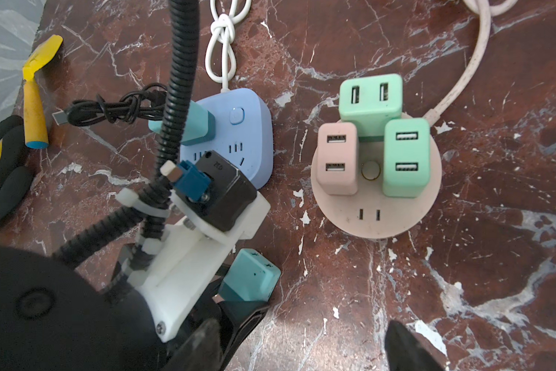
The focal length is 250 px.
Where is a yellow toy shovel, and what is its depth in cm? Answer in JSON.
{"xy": [33, 116], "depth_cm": 38.9}
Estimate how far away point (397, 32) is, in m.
0.241
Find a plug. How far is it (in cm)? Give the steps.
Pixel: (370, 103)
Opposite edges: (338, 107), (402, 107)
Apparent span = 402 - 338 = 64 px
Actual span ~ 4.0 cm
Depth = focal length * actual span / apparent span = 250 * 4.0 / 64 = 15.6 cm
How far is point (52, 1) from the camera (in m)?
0.477
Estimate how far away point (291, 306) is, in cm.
23.1
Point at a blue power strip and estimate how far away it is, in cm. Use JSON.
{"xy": [242, 142], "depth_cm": 24.4}
